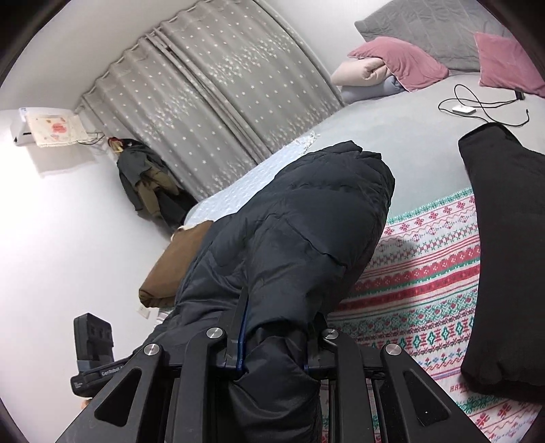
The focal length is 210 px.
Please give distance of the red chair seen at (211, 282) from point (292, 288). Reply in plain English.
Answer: I can't see the red chair here.
Give the 3D distance separating the jacket seen at (289, 238) and point (192, 88). Reply in plain English.
Answer: Measured in 3D, the distance from the jacket seen at (289, 238) to point (192, 88) is 248 centimetres.
Where in the image can you see the starred grey curtain?
Answer: (221, 101)
camera to the blanket seen at (425, 272) distance pls
Reply in plain English.
Answer: The photo places the blanket seen at (425, 272) at a depth of 22 centimetres.
